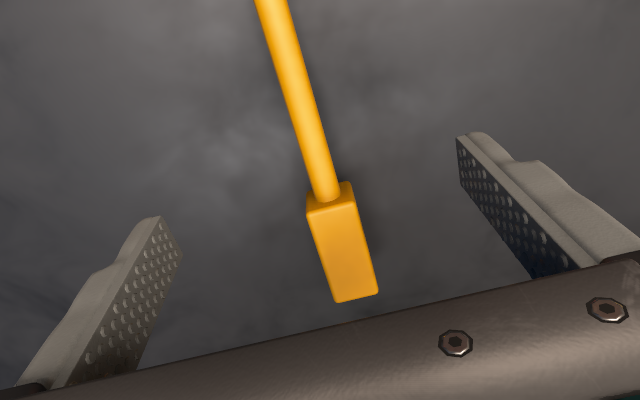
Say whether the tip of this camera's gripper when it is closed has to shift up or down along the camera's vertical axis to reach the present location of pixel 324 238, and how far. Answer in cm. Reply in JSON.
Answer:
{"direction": "down", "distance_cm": 2.3}

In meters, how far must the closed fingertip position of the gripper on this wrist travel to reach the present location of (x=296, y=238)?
0.132

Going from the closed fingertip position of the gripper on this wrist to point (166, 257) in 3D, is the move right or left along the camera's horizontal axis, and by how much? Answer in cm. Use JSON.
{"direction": "left", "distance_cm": 5.2}

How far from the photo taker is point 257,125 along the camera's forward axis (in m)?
0.241

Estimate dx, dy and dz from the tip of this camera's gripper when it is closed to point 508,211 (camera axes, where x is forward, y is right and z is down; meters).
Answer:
(-0.044, 0.054, 0.003)

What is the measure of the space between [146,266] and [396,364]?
0.101 metres

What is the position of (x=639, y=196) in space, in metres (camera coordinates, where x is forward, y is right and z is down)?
(0.277, 0.219, -0.002)

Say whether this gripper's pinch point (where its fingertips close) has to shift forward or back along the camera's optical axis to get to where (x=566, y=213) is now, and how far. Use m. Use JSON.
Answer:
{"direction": "back", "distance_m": 0.061}

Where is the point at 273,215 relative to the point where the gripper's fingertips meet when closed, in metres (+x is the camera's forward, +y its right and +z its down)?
(0.119, -0.028, 0.011)

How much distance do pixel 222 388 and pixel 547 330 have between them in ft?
0.155

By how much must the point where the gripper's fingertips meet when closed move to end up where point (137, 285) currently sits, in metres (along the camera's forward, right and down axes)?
(-0.028, -0.053, 0.027)

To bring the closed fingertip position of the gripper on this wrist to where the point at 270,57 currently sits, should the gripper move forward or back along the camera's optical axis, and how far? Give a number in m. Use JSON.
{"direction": "forward", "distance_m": 0.070}

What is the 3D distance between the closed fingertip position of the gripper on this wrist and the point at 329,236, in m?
0.090

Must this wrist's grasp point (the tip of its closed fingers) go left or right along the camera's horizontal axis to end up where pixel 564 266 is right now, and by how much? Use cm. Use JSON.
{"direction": "right", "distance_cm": 5.5}

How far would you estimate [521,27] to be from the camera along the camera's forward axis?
0.220 m

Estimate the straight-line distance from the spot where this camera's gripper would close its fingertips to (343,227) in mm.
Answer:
88

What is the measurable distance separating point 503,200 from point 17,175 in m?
0.275

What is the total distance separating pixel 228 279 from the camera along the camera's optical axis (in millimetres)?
297

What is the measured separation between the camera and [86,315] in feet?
0.354

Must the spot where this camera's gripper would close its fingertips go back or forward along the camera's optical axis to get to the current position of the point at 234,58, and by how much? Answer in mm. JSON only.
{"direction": "forward", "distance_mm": 69}
